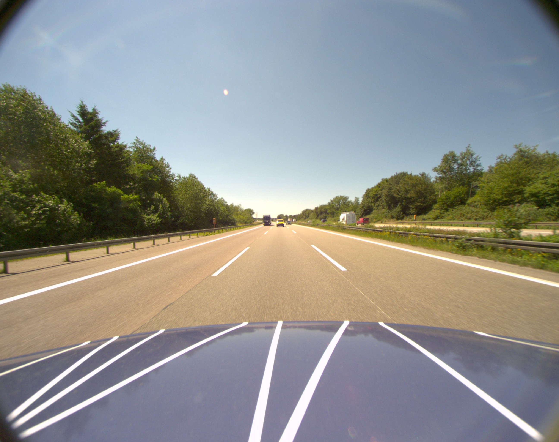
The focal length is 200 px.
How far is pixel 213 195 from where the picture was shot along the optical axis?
4424cm

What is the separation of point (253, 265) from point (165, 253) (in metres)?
6.51

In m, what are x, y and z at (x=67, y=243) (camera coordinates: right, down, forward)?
(-15.55, 1.46, 14.34)

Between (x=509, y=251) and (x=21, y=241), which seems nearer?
(x=509, y=251)

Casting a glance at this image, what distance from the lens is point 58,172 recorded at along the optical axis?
51.1 feet

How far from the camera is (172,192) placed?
101ft

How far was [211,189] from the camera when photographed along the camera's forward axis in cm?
4416

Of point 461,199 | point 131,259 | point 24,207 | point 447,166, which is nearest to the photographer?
point 131,259

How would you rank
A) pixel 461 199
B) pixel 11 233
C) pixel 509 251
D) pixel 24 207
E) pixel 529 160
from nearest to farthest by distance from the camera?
pixel 509 251 → pixel 11 233 → pixel 24 207 → pixel 529 160 → pixel 461 199

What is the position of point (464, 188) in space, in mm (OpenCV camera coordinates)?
(33377, -6386, 35710)

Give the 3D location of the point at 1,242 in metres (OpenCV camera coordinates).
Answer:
(-14.32, 0.98, 10.07)

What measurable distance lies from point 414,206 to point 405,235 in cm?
4014

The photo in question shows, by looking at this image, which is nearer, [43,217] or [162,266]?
[162,266]

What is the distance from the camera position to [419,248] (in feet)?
33.3

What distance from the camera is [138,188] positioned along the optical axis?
81.9 feet

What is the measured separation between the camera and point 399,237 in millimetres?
13549

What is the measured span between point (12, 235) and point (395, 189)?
60.5m

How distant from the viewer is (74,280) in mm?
6229

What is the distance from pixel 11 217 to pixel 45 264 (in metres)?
4.64

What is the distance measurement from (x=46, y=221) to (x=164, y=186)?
61.6ft

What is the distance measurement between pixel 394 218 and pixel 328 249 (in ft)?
169

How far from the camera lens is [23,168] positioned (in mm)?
14666

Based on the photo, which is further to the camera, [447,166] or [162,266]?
[447,166]
